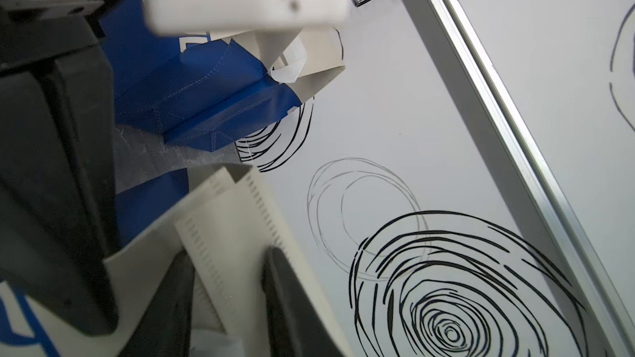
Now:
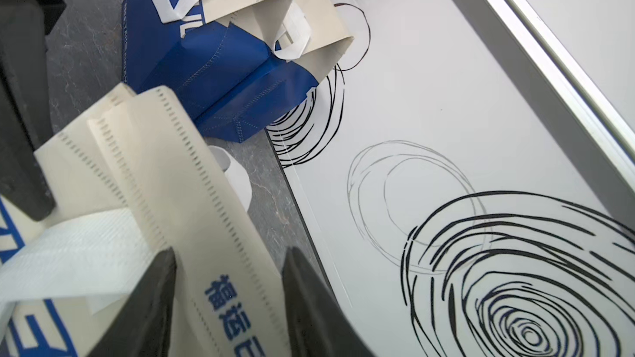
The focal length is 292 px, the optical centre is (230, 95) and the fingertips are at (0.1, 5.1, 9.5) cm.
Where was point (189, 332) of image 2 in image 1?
out of view
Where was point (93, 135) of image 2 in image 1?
[180, 237]
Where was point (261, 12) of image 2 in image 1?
[265, 33]
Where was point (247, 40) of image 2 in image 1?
[245, 58]
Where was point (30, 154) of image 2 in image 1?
[100, 264]
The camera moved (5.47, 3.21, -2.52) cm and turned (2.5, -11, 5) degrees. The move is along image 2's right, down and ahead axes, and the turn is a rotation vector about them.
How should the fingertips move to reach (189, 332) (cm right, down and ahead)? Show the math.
Same point in image 1: out of view, so can't triangulate
Depth by eye ~ 10.1 cm
Right of the camera ~ -1.4 cm
Down from the camera ~ 7.7 cm
Offset = (right, down, depth) - fingertips = (-1.4, 7.7, 10.1) - (0.1, 5.1, 9.5) = (-1.5, 2.6, 0.6) cm
Is that point where the fingertips would close? no
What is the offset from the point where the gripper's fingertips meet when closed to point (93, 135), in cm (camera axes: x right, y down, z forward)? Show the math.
Same point in image 1: (180, 237)
Lens distortion: small
With the camera's turn undone = (180, 237) rotated by (-2.5, 11, -5) degrees = (249, 253)
Shift in x = 249 - 93 = 156 px
Pixels from centre = 249 - 230 = 19 px
Depth = (focal length * move right - pixels from centre * move ahead) / shift = (292 * 5.47 - 19 * (-2.52)) / 156 = (1597.24 - (-47.88)) / 156 = 1645.12 / 156 = 10.5 cm
Right of the camera ~ -5.0 cm
Down from the camera ~ 1.3 cm
Offset = (right, down, depth) - fingertips = (-5.0, 1.3, 10.5) - (0.1, 5.1, 9.5) = (-5.1, -3.8, 1.0) cm
Is that point where the fingertips would close? no
